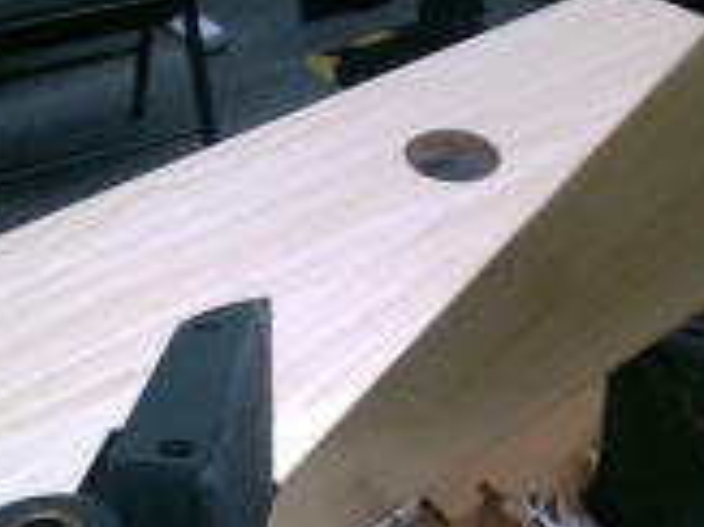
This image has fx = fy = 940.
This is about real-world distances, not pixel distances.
the point at (127, 464) to the point at (667, 45) straight line: 58.0 centimetres
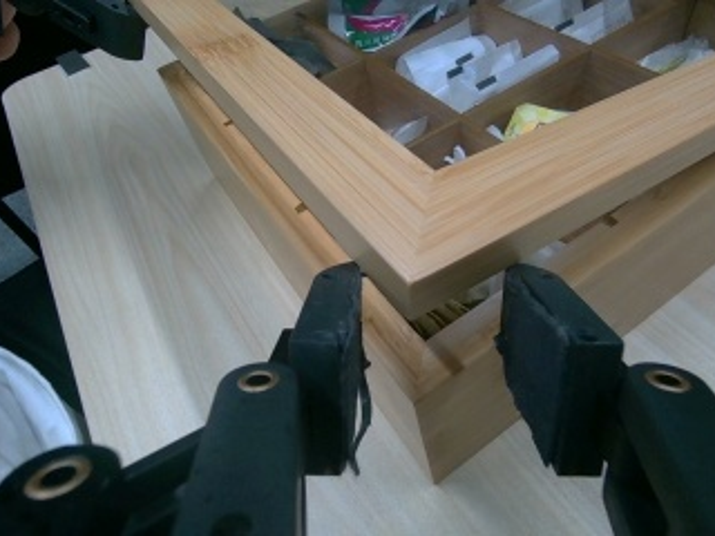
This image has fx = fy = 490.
the point at (94, 398) to the lid at (365, 168) straight line: 19.2 centimetres
